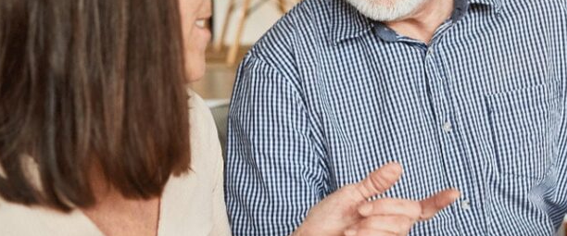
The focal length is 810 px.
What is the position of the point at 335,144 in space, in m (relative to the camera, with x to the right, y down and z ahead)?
(0.09, 0.04, 1.33)

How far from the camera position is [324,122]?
52.5 inches

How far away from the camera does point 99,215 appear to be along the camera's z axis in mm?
916

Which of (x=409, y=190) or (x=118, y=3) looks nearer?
(x=118, y=3)

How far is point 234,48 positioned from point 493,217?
2.17 metres

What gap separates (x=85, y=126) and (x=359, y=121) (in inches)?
24.5

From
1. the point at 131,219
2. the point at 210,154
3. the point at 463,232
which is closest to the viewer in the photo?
the point at 131,219

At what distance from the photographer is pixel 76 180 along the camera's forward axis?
2.70 ft

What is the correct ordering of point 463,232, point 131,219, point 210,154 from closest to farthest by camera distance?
1. point 131,219
2. point 210,154
3. point 463,232

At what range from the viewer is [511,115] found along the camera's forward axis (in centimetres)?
137

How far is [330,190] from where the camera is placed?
1373 millimetres

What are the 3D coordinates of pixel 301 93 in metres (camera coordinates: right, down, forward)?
(0.03, -0.04, 1.34)

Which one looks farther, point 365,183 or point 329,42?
point 329,42

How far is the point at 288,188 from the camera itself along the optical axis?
50.3 inches

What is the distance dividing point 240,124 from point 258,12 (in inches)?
142

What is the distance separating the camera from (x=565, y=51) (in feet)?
4.67

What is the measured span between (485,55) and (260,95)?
40 cm

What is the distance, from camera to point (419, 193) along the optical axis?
1338 millimetres

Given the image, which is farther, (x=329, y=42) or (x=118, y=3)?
(x=329, y=42)

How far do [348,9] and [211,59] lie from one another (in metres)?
2.26

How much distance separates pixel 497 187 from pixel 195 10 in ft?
2.25

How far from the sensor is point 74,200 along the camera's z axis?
83cm

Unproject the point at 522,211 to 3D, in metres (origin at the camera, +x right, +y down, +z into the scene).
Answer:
(0.40, 0.16, 1.36)
